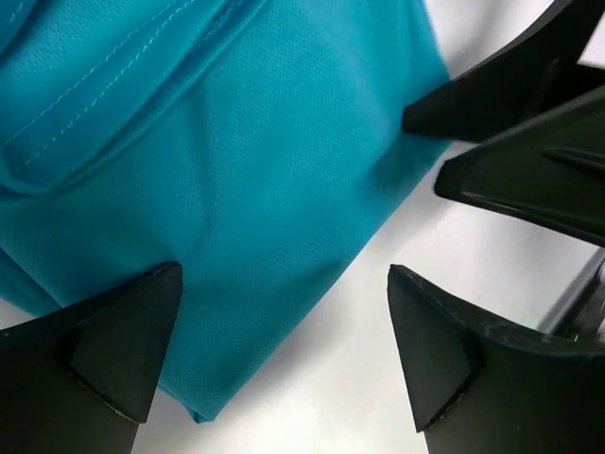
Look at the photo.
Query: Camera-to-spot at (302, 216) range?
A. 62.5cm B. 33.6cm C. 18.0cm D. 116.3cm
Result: C.
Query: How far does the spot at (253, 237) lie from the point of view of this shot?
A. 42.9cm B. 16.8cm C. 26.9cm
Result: B.
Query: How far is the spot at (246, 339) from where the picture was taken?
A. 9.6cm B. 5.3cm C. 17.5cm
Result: C.
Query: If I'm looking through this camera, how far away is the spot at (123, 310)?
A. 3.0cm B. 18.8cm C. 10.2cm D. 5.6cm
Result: C.
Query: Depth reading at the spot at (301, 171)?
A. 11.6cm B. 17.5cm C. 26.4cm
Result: B.
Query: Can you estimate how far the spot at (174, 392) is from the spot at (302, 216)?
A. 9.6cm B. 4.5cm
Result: A.
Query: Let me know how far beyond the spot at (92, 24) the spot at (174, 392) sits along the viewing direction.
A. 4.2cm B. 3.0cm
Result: A.
